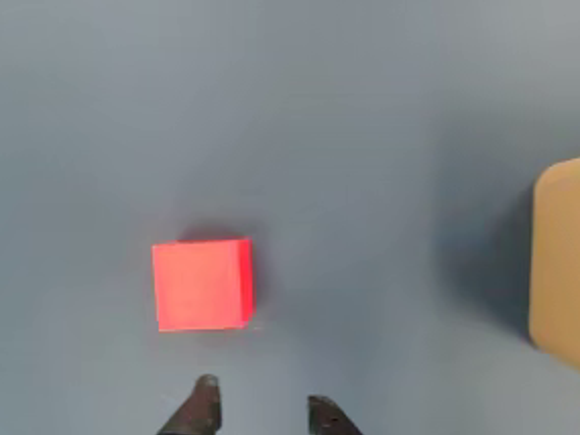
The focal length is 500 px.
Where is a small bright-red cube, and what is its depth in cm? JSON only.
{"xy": [200, 277], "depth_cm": 16.3}
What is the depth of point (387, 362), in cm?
18.5
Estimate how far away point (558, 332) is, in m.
0.157
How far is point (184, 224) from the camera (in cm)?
18.7
